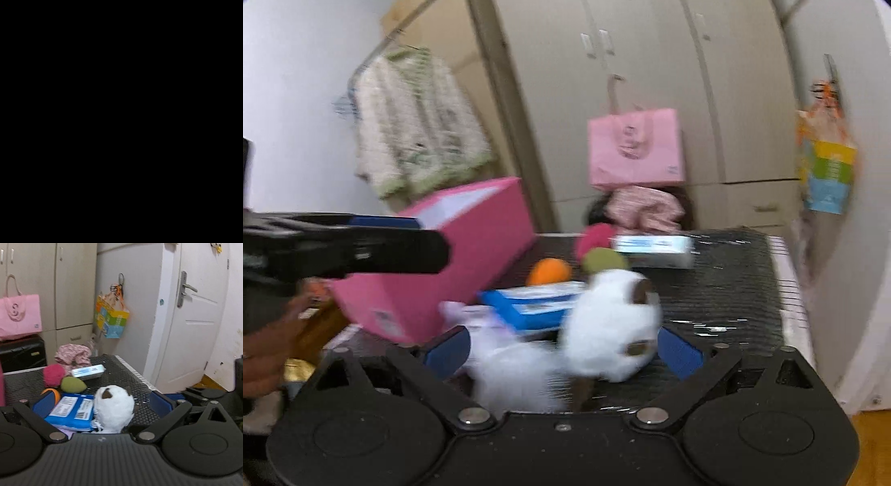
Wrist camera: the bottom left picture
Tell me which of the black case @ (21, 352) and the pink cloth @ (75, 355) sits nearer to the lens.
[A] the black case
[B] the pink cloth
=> [B] the pink cloth
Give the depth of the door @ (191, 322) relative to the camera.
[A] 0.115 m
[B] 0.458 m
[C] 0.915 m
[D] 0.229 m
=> [C] 0.915 m
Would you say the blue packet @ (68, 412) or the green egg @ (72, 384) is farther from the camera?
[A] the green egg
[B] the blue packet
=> [A] the green egg
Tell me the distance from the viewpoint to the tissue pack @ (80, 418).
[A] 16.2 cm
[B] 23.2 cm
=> [B] 23.2 cm
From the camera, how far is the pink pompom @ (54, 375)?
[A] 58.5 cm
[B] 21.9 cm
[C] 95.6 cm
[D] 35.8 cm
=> [D] 35.8 cm
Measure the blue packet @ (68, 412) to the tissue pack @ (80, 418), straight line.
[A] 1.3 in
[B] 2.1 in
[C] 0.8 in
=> [A] 1.3 in
